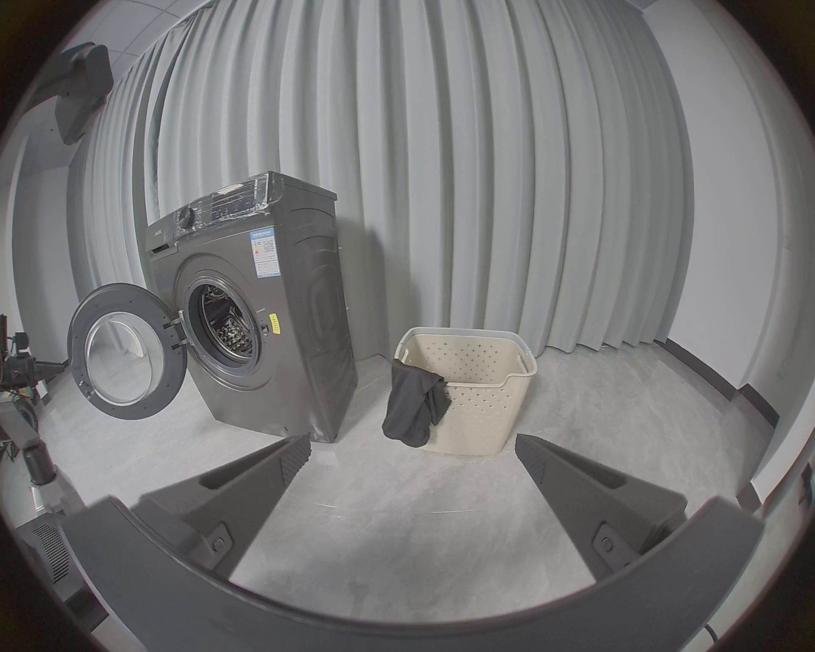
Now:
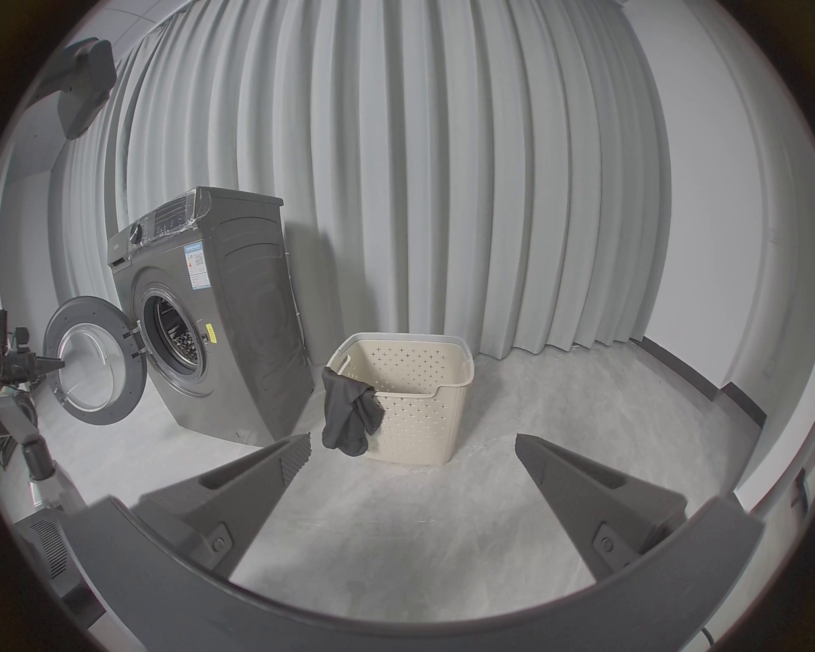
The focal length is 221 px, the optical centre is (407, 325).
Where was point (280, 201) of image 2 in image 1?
[335, 196]
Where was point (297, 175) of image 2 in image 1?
[346, 172]
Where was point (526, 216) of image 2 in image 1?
[564, 220]
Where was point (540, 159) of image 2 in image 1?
[577, 165]
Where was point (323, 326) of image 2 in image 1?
[365, 321]
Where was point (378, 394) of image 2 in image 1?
[449, 384]
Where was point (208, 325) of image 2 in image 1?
[271, 315]
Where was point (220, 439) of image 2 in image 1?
[264, 433]
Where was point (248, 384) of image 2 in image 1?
[309, 376]
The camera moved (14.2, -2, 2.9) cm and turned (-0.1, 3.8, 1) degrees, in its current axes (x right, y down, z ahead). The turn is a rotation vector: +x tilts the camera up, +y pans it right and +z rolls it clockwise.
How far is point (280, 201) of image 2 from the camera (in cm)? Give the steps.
In image 1: (335, 196)
Lens distortion: too large to triangulate
Estimated depth ≈ 67.9 cm
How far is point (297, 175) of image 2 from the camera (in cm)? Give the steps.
In image 1: (346, 172)
Lens distortion: too large to triangulate
Estimated depth ≈ 78.4 cm
